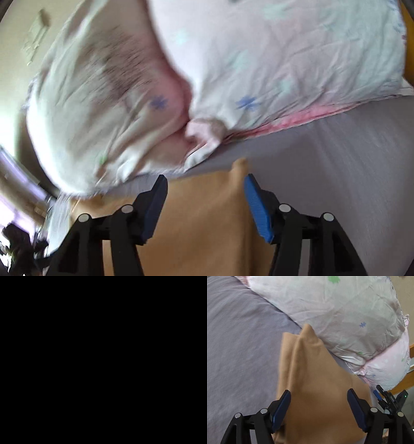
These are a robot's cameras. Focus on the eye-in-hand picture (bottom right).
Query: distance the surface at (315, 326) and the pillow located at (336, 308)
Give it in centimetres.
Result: 7.2 cm
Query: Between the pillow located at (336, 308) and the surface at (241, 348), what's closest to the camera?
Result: the surface at (241, 348)
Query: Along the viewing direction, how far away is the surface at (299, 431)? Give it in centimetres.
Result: 12.1 cm
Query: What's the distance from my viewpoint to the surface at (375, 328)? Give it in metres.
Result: 0.267 m
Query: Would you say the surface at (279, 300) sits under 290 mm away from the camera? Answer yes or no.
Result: yes
